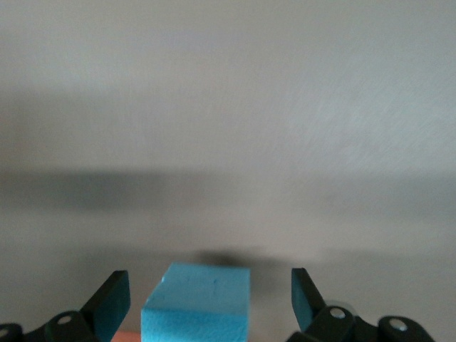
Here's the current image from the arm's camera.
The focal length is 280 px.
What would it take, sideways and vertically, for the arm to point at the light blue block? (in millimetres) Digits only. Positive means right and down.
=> (-7, 11)
